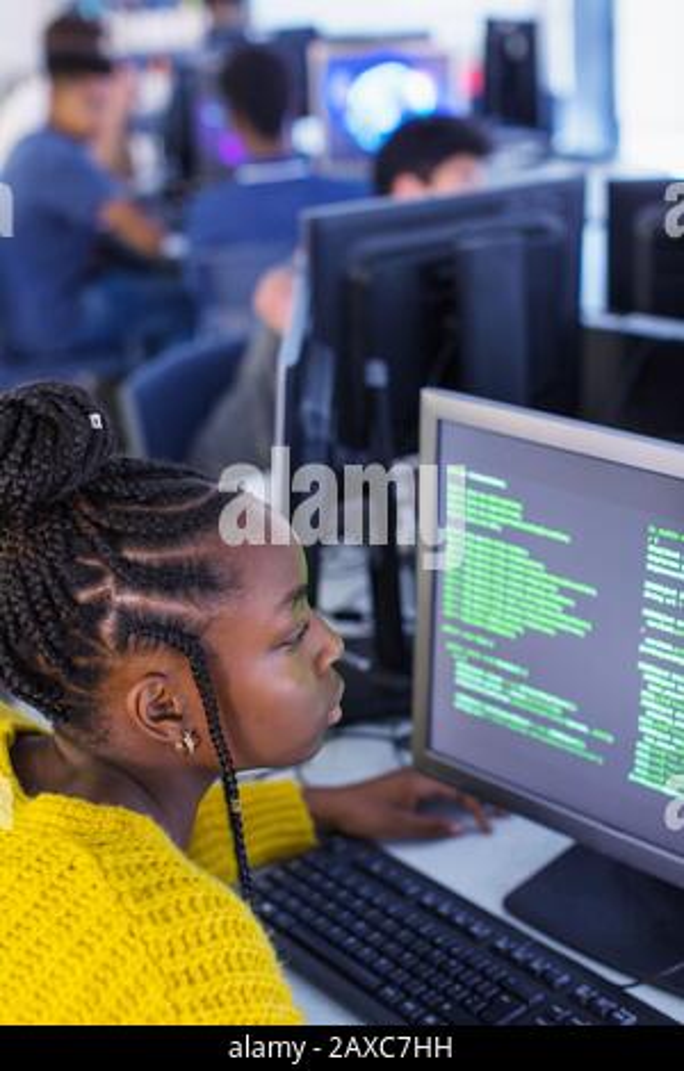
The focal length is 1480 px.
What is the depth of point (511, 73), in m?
4.562
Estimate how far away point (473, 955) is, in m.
1.190
